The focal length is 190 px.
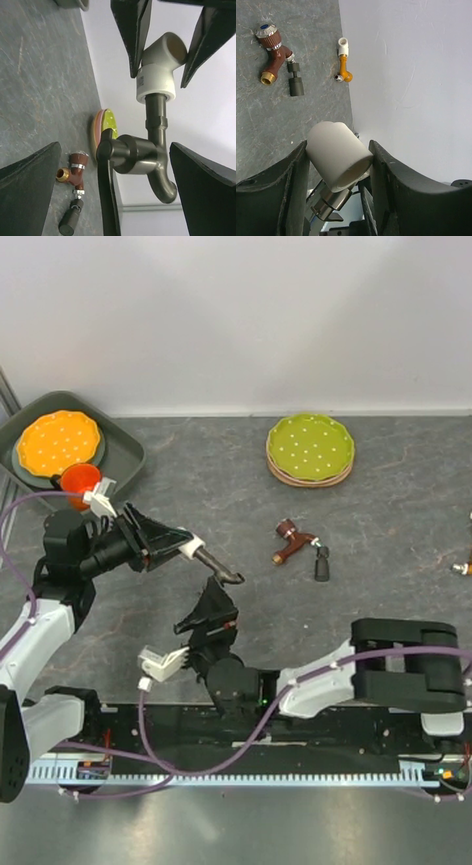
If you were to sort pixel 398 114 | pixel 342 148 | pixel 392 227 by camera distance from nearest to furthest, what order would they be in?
pixel 392 227, pixel 342 148, pixel 398 114

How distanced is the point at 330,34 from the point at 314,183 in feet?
1.61

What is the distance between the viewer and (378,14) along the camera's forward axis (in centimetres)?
76.5

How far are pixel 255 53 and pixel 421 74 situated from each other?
644 mm

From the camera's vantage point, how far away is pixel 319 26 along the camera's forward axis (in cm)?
57.7

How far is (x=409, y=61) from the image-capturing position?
785 millimetres

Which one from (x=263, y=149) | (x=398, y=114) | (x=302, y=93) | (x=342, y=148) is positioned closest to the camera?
(x=342, y=148)

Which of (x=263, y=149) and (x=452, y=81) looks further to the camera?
(x=452, y=81)

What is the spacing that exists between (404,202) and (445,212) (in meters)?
0.02

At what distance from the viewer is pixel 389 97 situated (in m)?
0.84

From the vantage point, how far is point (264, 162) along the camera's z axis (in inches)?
13.07

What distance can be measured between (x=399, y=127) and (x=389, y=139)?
0.229 ft

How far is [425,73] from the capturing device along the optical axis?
78.4 centimetres

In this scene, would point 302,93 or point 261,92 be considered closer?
point 261,92

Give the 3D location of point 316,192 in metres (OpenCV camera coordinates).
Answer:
(-0.100, 0.196, 0.503)

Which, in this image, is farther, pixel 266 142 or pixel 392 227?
pixel 266 142

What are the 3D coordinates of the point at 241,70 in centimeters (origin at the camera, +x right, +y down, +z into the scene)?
(-17.8, -7.5, 29.3)

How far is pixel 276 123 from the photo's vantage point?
36.8cm

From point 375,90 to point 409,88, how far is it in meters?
0.14

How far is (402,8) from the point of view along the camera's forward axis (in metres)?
0.74

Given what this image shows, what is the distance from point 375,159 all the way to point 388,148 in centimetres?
80.3

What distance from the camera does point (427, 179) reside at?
0.08 meters

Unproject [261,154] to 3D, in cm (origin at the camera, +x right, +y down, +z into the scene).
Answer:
(-16.1, 6.4, 32.6)
